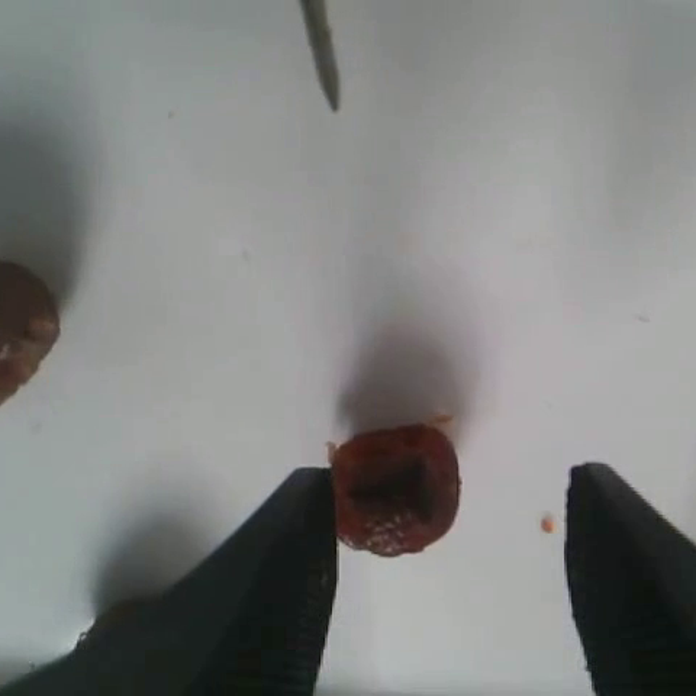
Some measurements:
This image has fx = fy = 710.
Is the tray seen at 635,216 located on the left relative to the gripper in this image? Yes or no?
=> no
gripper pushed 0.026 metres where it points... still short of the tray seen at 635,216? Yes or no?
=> yes
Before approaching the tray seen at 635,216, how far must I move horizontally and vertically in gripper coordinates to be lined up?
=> 0.038 metres right / 0.042 metres up
